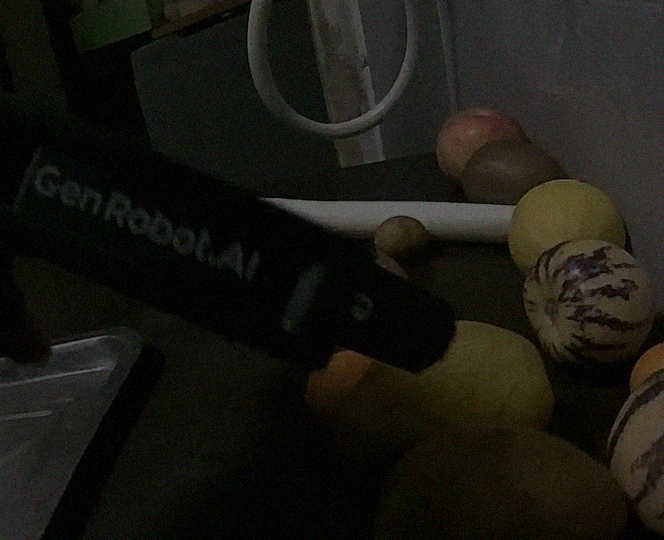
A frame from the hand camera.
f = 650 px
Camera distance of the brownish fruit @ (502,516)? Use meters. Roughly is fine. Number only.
0.14
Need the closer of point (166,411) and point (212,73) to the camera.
point (166,411)
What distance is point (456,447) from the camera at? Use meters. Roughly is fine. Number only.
0.16
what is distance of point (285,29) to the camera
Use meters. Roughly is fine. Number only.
1.11
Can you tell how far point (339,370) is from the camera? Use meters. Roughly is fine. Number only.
0.24
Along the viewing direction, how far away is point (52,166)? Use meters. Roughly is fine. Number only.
0.08
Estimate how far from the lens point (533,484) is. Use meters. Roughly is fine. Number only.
0.14
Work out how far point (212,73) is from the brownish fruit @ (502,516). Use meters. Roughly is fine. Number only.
1.11
